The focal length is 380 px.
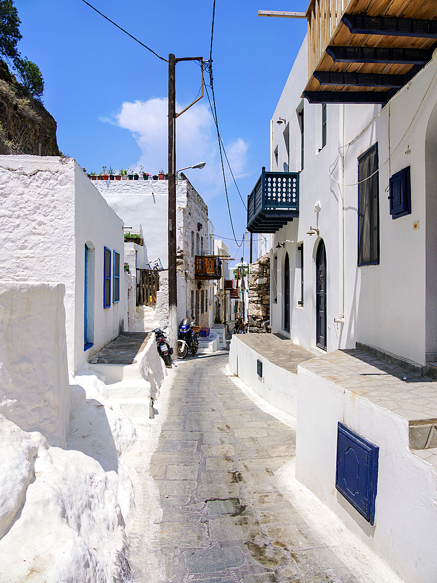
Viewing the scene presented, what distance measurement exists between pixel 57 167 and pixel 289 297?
7.49 m

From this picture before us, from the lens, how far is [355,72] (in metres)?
4.35

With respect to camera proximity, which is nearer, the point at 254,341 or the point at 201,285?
the point at 254,341

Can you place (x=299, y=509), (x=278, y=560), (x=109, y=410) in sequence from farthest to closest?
1. (x=109, y=410)
2. (x=299, y=509)
3. (x=278, y=560)

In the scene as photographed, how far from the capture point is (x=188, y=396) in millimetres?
8055

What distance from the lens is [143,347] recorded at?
8.27m

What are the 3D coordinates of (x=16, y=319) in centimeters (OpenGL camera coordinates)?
(-166, -23, -312)

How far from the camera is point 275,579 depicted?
277 cm

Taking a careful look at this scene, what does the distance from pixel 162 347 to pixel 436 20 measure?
9945mm

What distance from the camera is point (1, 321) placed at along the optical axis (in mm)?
2967

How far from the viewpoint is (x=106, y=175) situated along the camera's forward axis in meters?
20.2

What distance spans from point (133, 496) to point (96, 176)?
1957 cm

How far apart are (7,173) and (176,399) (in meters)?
5.08

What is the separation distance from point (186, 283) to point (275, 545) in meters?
16.7

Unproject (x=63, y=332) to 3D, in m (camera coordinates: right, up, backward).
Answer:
(-1.65, -0.43, -4.06)

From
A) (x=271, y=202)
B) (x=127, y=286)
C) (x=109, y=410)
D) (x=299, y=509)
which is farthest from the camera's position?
(x=127, y=286)

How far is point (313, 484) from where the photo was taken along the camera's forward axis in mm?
3904

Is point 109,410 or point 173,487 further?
point 109,410

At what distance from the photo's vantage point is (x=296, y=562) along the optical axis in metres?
2.92

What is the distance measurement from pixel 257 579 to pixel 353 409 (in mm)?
1472

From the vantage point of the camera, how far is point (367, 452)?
290cm

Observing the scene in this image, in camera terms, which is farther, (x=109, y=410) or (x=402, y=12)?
(x=109, y=410)

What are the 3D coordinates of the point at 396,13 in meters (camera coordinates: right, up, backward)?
(1.55, 2.42, -3.32)
